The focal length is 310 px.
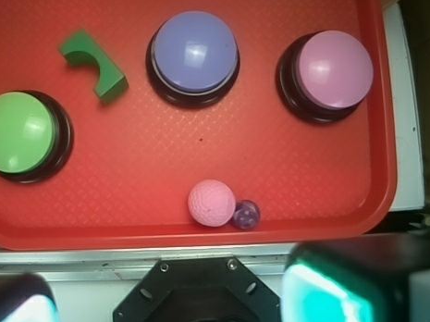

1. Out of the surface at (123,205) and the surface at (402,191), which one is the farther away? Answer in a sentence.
Comparing how far the surface at (123,205) and the surface at (402,191) are from the camera, the farther is the surface at (402,191).
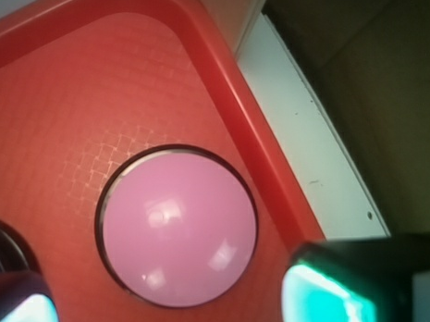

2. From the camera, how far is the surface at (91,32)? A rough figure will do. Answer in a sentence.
The surface at (91,32) lies at roughly 0.18 m from the camera.
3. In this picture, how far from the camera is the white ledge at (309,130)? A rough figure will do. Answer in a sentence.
The distance from the camera to the white ledge at (309,130) is 0.19 m.
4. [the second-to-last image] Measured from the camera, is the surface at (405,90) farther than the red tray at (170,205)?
Yep.
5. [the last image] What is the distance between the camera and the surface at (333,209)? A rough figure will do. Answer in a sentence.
Along the camera's viewing axis, the surface at (333,209) is 0.19 m out.
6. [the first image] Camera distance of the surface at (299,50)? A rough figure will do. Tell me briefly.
The surface at (299,50) is at a depth of 0.29 m.
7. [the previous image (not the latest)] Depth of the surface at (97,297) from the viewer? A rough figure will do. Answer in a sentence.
From where the picture was taken, the surface at (97,297) is about 0.27 m away.
